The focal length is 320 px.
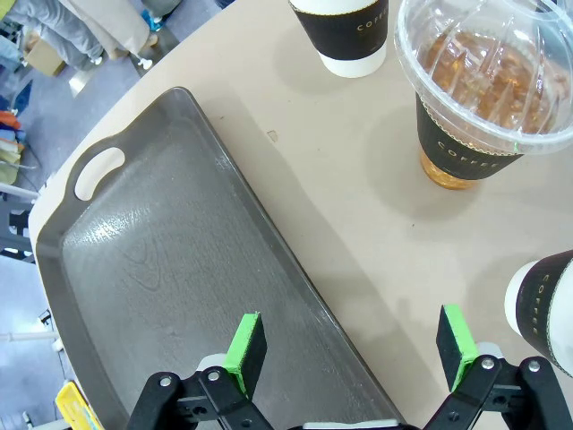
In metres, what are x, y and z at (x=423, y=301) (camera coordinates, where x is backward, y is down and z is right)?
(-0.223, 0.061, 0.103)

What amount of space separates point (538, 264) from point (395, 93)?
17.7 centimetres

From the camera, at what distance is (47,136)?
183.7 cm

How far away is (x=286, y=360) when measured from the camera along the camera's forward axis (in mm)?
247

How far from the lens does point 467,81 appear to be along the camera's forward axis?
0.330ft

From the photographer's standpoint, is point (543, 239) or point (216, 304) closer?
point (543, 239)

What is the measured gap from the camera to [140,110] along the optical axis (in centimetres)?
33.6

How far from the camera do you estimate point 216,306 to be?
0.893ft

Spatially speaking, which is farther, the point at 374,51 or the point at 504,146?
the point at 374,51

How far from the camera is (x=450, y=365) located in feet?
0.33

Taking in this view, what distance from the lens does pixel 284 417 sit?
237 mm

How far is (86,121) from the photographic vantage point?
1689 mm

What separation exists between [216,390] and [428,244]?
0.19 m

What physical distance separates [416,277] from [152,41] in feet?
6.27

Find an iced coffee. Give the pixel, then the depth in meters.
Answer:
[483, 81], 0.098 meters

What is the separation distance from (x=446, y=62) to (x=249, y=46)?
251mm

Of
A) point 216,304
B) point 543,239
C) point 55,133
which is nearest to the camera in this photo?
point 543,239

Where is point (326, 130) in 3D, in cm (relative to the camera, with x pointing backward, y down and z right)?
(-26.5, -7.5, 3.4)
